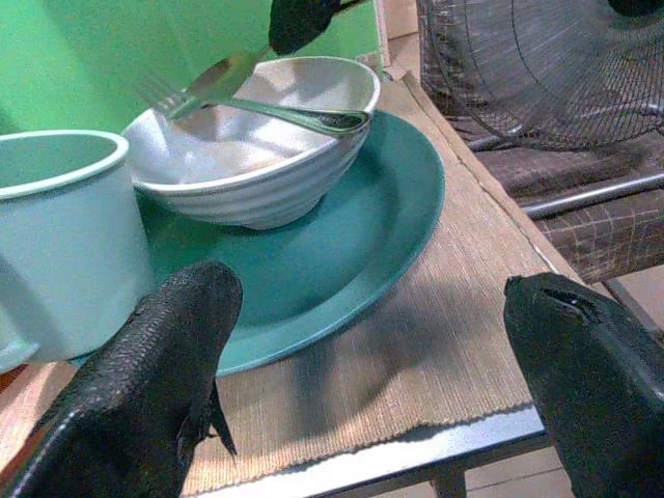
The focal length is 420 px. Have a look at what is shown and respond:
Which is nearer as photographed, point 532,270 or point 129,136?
point 532,270

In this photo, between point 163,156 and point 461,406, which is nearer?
point 461,406

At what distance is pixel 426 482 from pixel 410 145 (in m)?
0.17

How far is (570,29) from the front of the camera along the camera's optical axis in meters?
0.50

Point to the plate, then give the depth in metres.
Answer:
(354, 239), 0.230 metres

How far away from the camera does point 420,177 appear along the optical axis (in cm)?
22.4

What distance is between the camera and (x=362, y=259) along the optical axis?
0.22 m

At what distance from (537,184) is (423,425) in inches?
25.12

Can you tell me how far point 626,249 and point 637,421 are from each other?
72.3 centimetres

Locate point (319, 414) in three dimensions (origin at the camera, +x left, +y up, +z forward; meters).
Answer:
(0.007, -0.066, 0.169)

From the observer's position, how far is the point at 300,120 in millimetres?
201

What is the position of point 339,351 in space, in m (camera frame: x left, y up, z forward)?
(-0.002, -0.045, 0.186)

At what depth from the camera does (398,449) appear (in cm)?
15.5

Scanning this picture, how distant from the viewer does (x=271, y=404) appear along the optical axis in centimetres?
17.6

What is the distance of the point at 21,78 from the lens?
33.6 cm

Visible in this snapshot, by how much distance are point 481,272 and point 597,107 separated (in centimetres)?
52.5

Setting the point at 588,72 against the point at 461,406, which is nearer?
the point at 461,406

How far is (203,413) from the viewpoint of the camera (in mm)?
78
